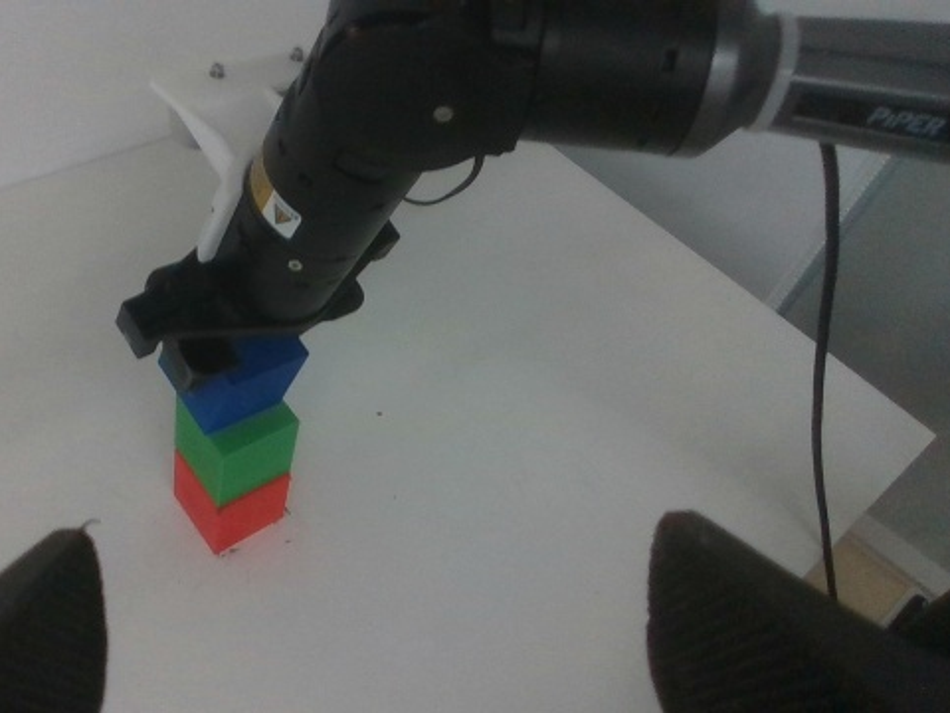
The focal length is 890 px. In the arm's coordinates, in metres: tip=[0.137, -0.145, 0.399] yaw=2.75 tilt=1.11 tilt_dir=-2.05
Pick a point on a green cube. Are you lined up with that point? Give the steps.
Green cube: at (238, 458)
Where the gripper would land if lowered vertically: below the picture
Error right in the picture ≈ -0.017 m
Error up in the picture ≈ 0.219 m
Picture right, in the arm's axes = (cos(yaw), sin(yaw)) = (cos(2.75), sin(2.75)) = (-0.924, 0.382)
Picture up, in the arm's axes = (-sin(yaw), cos(yaw)) = (-0.382, -0.924)
Move = error right * picture right + error up * picture up = -0.017 * (-0.924, 0.382) + 0.219 * (-0.382, -0.924) = (-0.068, -0.209) m
Target = tip + move = (0.137, -0.145) + (-0.068, -0.209) = (0.069, -0.354) m
Distance to move = sqrt((-0.068)^2 + (-0.209)^2) = 0.220 m
Lined up (within 0.02 m)? 0.220 >= 0.02, so no
